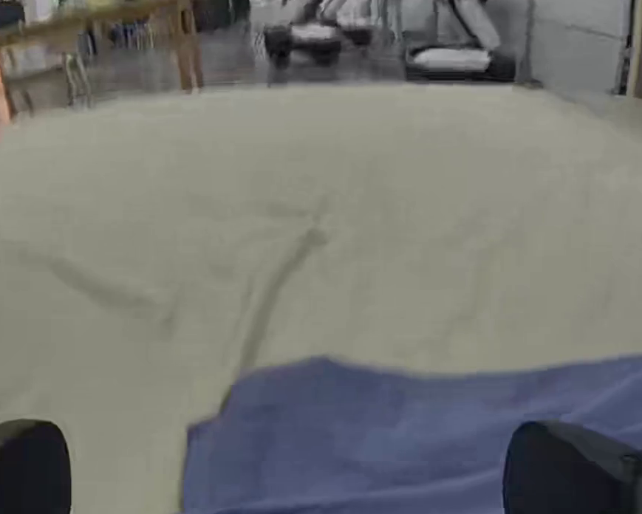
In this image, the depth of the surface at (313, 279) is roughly 15.2 inches.
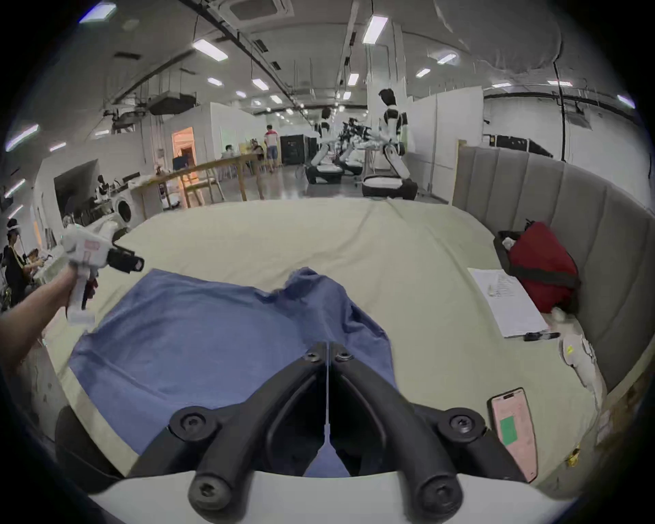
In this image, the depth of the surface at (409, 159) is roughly 128.9 inches.
